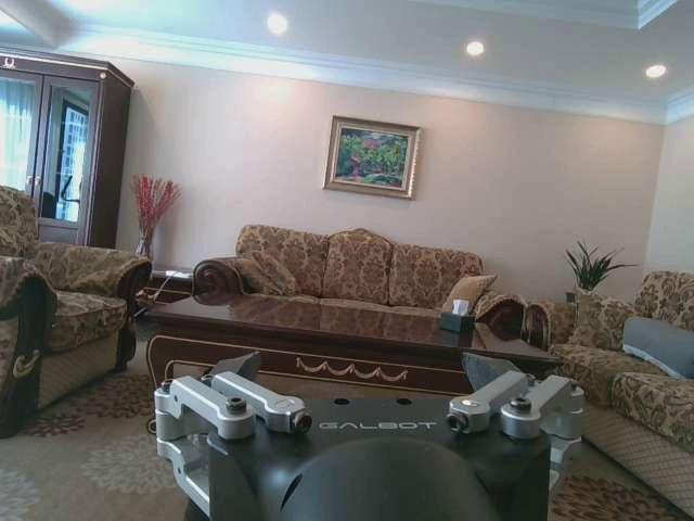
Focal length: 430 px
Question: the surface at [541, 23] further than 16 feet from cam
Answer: No.

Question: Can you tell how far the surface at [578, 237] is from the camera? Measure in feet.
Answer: 12.4 feet.

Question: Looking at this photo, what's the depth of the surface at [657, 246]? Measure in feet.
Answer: 12.1 feet.

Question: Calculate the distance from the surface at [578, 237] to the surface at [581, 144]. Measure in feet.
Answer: 2.7 feet.

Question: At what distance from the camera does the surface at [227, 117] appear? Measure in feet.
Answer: 12.3 feet.

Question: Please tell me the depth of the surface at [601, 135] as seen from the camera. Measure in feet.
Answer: 12.4 feet.

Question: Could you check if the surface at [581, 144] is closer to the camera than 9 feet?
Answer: No.

